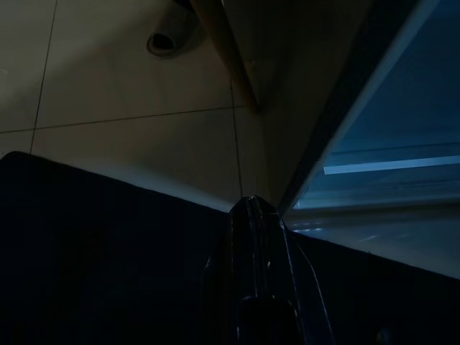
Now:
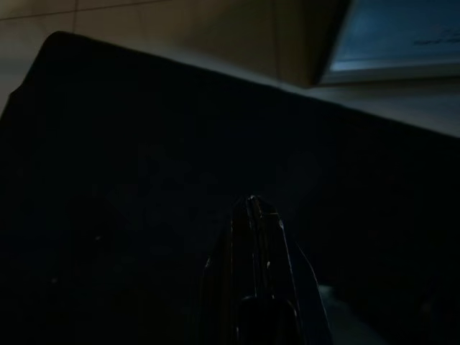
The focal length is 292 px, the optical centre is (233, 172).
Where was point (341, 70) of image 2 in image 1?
[303, 209]
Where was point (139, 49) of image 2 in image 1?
[98, 171]
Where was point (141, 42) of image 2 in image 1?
[101, 163]
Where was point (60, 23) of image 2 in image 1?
[17, 142]
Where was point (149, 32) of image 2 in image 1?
[109, 152]
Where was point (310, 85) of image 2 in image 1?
hidden
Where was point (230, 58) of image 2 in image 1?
[193, 181]
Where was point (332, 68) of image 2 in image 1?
[294, 208]
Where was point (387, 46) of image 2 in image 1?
[346, 188]
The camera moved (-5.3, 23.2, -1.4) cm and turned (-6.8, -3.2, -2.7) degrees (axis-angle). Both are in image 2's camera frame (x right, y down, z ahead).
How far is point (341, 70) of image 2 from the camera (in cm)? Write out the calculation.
In image 1: (303, 209)
Lens distortion: small
With the camera's turn undone = (303, 209) rotated by (6.8, 3.2, 2.7) degrees = (319, 178)
Shift in y = 178 - 70 = 108 px
Pixels from centre = 178 - 172 = 6 px
Depth = (focal length * move down - pixels from centre * move ahead) / shift = (292 * 23.2 - 6 * (-1.4)) / 108 = (6774.4 - (-8.4)) / 108 = 6782.8 / 108 = 62.8 cm
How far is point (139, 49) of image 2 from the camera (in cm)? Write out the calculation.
In image 1: (98, 171)
Lens distortion: small
With the camera's turn undone = (98, 171) rotated by (6.8, 3.2, 2.7) degrees = (117, 131)
Shift in y = 131 - 49 = 82 px
Pixels from centre = 131 - 172 = -41 px
Depth = (focal length * move down - pixels from centre * move ahead) / shift = (292 * 23.2 - (-41) * (-1.4)) / 82 = (6774.4 - 57.4) / 82 = 6717 / 82 = 81.9 cm
